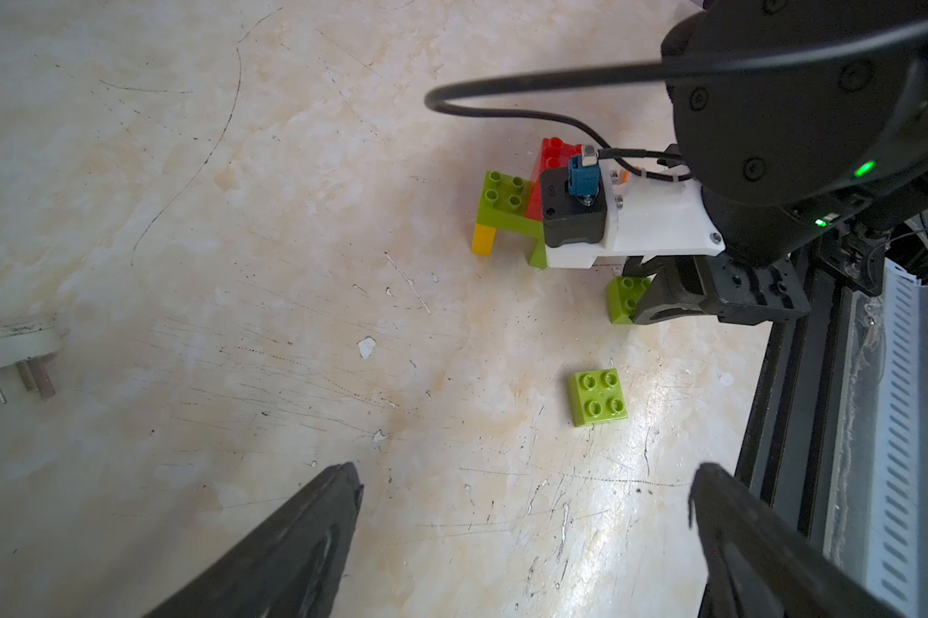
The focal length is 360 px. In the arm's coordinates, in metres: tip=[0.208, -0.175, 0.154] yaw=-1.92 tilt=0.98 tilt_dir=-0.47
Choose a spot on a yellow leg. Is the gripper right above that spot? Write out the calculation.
Yellow leg: at (483, 237)
Spot straight below the gripper: (476, 488)
Error right in the image ≈ -0.003 m
Error up in the image ≈ 0.158 m
Image right, in the arm's axes = (cos(yaw), sin(yaw)) = (cos(-1.92), sin(-1.92)) = (-0.342, -0.940)
Image up, in the arm's axes = (-sin(yaw), cos(yaw)) = (0.940, -0.342)
Move = error right × image right + error up × image up = -0.003 × (-0.342, -0.940) + 0.158 × (0.940, -0.342) = (0.150, -0.051) m
New position = tip + move = (0.208, -0.175) + (0.150, -0.051) = (0.358, -0.226) m
Length of the move = √(0.150² + (-0.051)²) = 0.158 m
Lined up (within 0.02 m)? 0.158 ≥ 0.02, so no
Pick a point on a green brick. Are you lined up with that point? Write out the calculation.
Green brick: at (505, 190)
Spot straight below the gripper: (476, 488)
Error right in the image ≈ 0.007 m
Error up in the image ≈ 0.171 m
Image right, in the arm's axes = (cos(yaw), sin(yaw)) = (cos(-1.92), sin(-1.92)) = (-0.342, -0.940)
Image up, in the arm's axes = (-sin(yaw), cos(yaw)) = (0.940, -0.342)
Move = error right × image right + error up × image up = 0.007 × (-0.342, -0.940) + 0.171 × (0.940, -0.342) = (0.158, -0.065) m
New position = tip + move = (0.208, -0.175) + (0.158, -0.065) = (0.366, -0.240) m
Length of the move = √(0.158² + (-0.065)²) = 0.171 m
Lined up (within 0.02 m)? 0.171 ≥ 0.02, so no
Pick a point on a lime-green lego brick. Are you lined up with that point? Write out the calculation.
Lime-green lego brick: at (595, 387)
Spot straight below the gripper: (476, 488)
Error right in the image ≈ 0.076 m
Error up in the image ≈ 0.055 m
Image right, in the arm's axes = (cos(yaw), sin(yaw)) = (cos(-1.92), sin(-1.92)) = (-0.342, -0.940)
Image up, in the arm's axes = (-sin(yaw), cos(yaw)) = (0.940, -0.342)
Move = error right × image right + error up × image up = 0.076 × (-0.342, -0.940) + 0.055 × (0.940, -0.342) = (0.026, -0.090) m
New position = tip + move = (0.208, -0.175) + (0.026, -0.090) = (0.234, -0.265) m
Length of the move = √(0.026² + (-0.090)²) = 0.094 m
Lined up (within 0.02 m)? 0.094 ≥ 0.02, so no
